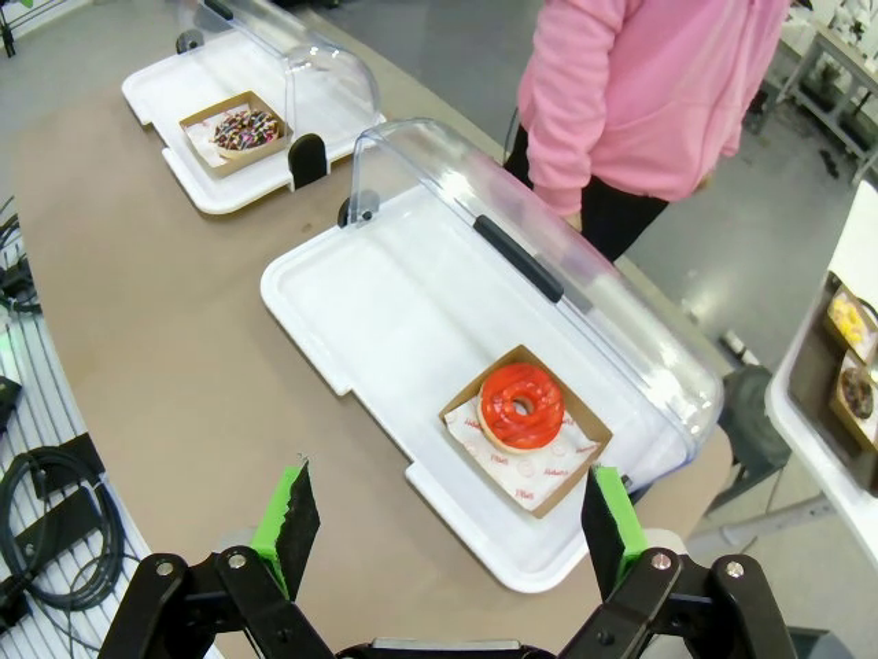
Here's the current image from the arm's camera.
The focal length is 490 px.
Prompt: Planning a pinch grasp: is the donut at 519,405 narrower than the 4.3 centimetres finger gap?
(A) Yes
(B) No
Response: B

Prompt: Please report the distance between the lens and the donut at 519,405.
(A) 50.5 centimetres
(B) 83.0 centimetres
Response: A

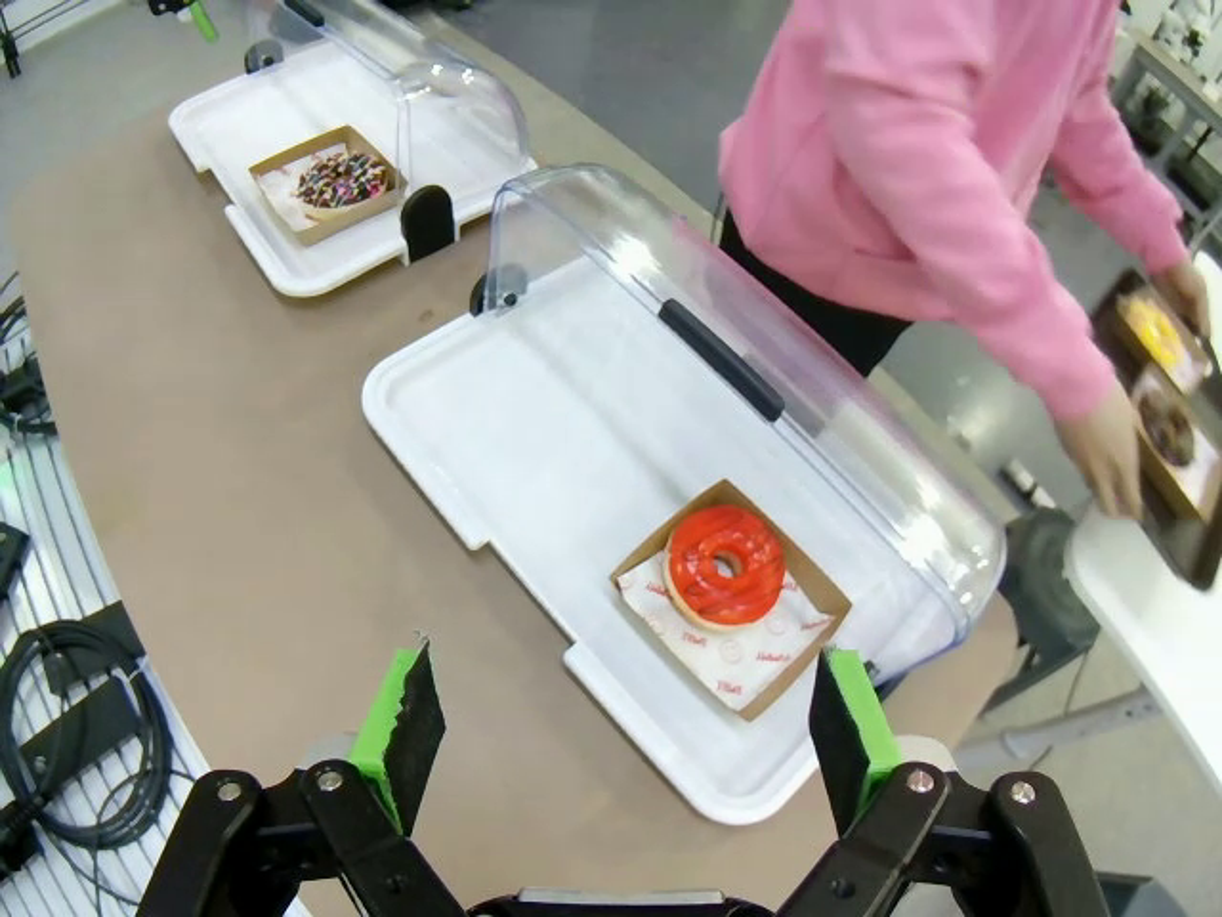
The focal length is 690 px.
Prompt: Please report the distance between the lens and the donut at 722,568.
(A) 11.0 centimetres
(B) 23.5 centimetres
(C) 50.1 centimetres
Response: C

